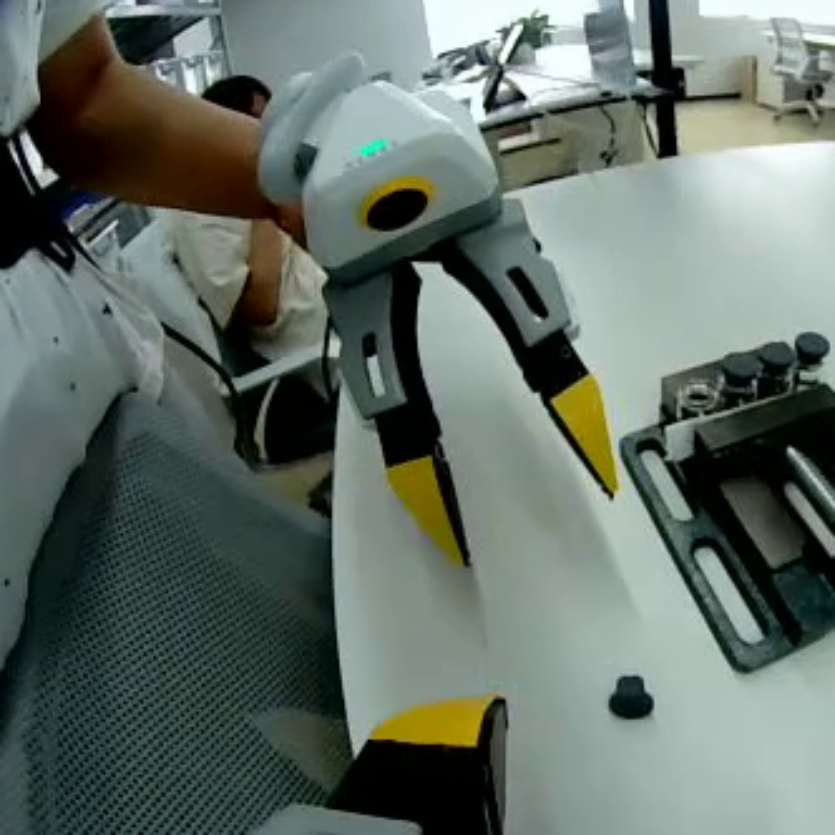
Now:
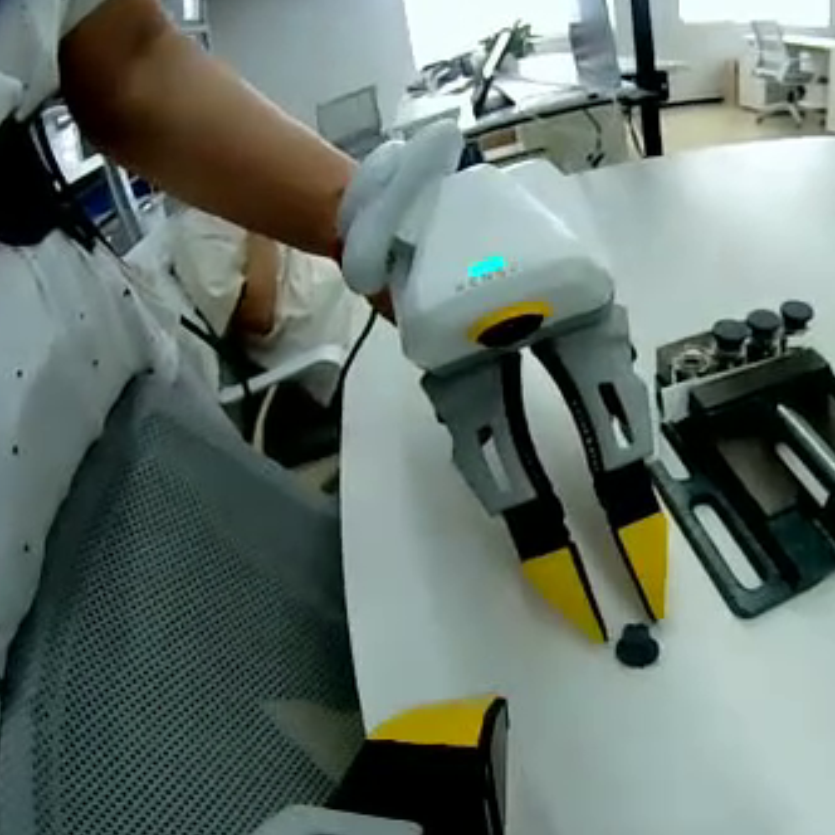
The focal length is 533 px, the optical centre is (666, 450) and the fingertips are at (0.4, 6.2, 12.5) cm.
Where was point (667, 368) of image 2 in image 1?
[672, 401]
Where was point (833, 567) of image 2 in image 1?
out of view
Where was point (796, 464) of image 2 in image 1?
[804, 507]
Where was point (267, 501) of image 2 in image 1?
[256, 520]
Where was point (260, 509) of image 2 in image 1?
[249, 529]
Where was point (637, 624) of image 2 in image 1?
[632, 677]
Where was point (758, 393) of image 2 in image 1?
[767, 434]
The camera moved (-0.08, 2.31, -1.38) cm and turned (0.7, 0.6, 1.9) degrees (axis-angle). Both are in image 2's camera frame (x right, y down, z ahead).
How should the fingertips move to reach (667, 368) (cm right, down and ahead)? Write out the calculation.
Match in image 1: (672, 401)
Lens distortion: small
Without the rotation = (672, 401) rotated by (-0.7, -0.6, -1.9) degrees = (665, 407)
Shift in y = 407 - 368 = 39 px
Pixels from centre = 407 - 450 = -43 px
Depth = (focal length * move down - pixels from centre * move ahead) / shift = (533 * 2.31 - (-43) * (-1.38)) / 39 = (1231.23 - 59.34) / 39 = 1171.89 / 39 = 30.0 cm
Right of the camera = (x - centre x) * depth / focal length = (667 - 666) * 30.0 / 533 = 0.1 cm
Down from the camera = (y - centre y) * depth / focal length = (368 - 450) * 30.0 / 533 = -4.6 cm
Offset = (right, down, depth) - fingertips = (0.1, -4.6, 30.0) - (0.4, 6.2, 12.5) = (-0.3, -10.8, 17.5) cm
Would closing now pinch that exact spot? no
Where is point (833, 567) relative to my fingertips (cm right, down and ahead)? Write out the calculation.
Match in image 1: out of view, so can't triangulate
Depth ~ 23.7 cm
Right of the camera ~ 7.8 cm
Down from the camera ~ 5.5 cm
Offset = (right, down, depth) - fingertips = (7.8, 5.5, 23.7) - (0.4, 6.2, 12.5) = (7.4, -0.7, 11.2) cm
Would closing now pinch that exact spot? no
